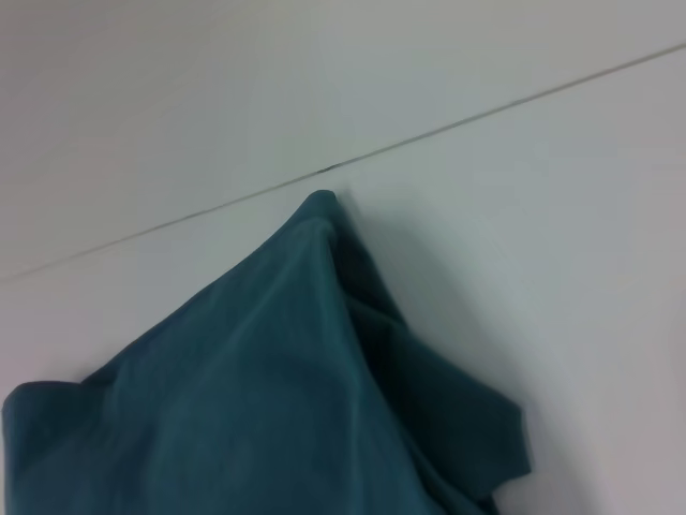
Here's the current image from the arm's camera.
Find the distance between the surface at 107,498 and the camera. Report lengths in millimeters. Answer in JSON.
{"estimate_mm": 321}

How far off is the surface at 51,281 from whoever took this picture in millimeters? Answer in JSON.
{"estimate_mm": 492}

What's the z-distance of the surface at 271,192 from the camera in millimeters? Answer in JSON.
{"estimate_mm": 406}

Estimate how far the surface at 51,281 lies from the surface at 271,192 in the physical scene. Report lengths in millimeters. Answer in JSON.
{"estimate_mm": 203}

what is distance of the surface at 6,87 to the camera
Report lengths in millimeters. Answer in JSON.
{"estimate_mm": 668}

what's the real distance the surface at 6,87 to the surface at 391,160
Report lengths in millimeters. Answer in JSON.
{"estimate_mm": 495}

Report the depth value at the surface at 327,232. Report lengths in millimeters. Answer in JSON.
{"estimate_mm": 341}

